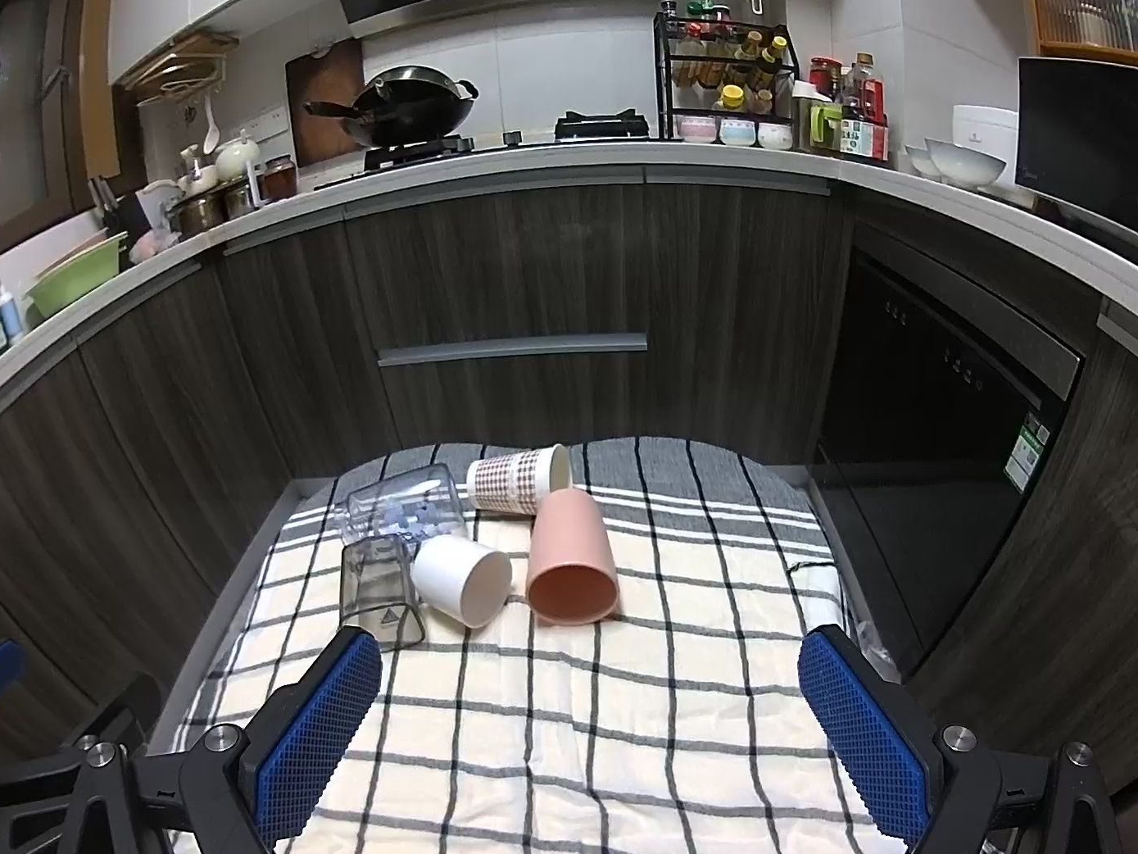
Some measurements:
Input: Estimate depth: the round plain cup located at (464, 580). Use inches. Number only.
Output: 15.0
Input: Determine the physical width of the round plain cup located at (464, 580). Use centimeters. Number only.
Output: 8.7
